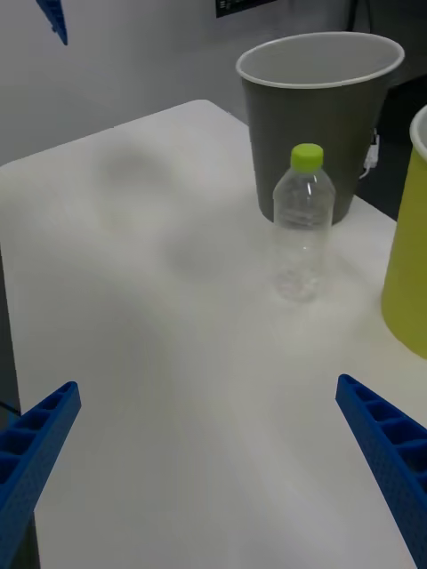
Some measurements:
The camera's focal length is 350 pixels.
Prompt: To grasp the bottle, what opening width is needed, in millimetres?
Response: 63 millimeters

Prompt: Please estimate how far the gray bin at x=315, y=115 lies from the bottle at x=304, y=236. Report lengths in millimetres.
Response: 152 millimeters

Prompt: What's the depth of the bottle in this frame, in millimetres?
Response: 389 millimeters

